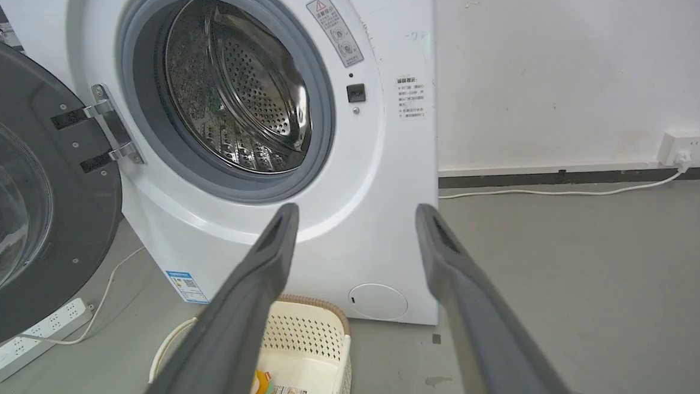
Compare the depth of point (530, 146) and the cream laundry basket located at (320, 329). Which is farther?
=> Looks like point (530, 146).
Compare the depth of point (647, 367) and the white power strip located at (33, 342). Which is farther?
=> Looks like the white power strip located at (33, 342).
Compare the depth of point (473, 155) and the washing machine door located at (21, 204). Which is farther?
=> Looks like point (473, 155).
